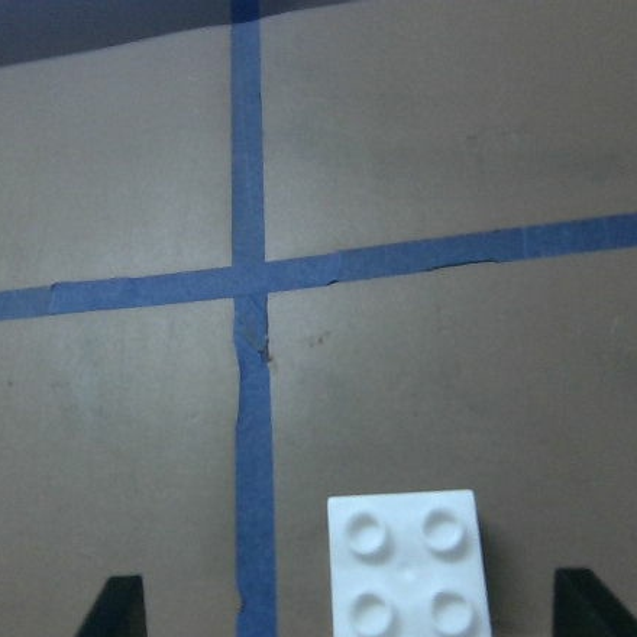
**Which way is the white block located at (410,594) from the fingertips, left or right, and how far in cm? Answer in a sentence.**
To line the gripper up with the white block located at (410,594), it needs to move 1.2cm right.

